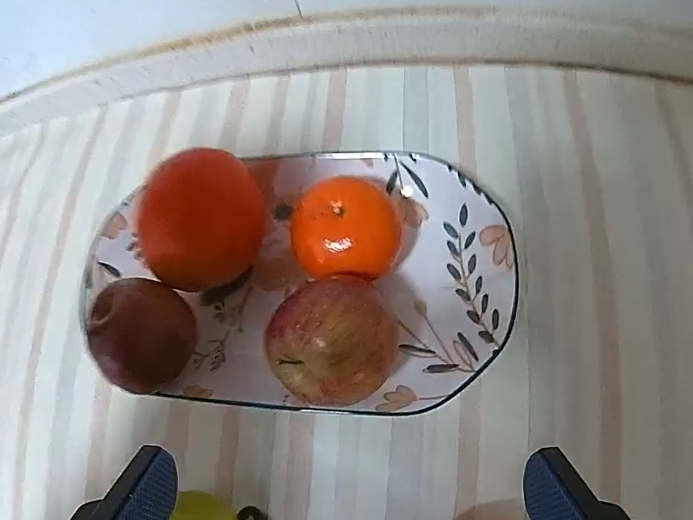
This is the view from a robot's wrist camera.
Q1. If the paler apple at (333, 339) were picked up and set down at the dark red apple at (142, 335), which way would it have moved across the image: left or right?
A. right
B. left
A1. B

Q2. is the dark red apple at (142, 335) down or up from the mandarin at (346, 228) in the photo? pick one
A. up
B. down
A2. B

Q3. In the photo, is the mandarin at (346, 228) further right or further left than the dark red apple at (142, 335)?
A. right
B. left
A3. A

Q4. To get to the mandarin at (346, 228), what vertical direction in the photo does the paler apple at (333, 339) need to move in?
A. down
B. up
A4. B

Q5. Is the paler apple at (333, 339) less than 10 cm wide from edge to edge?
A. Yes
B. No
A5. A

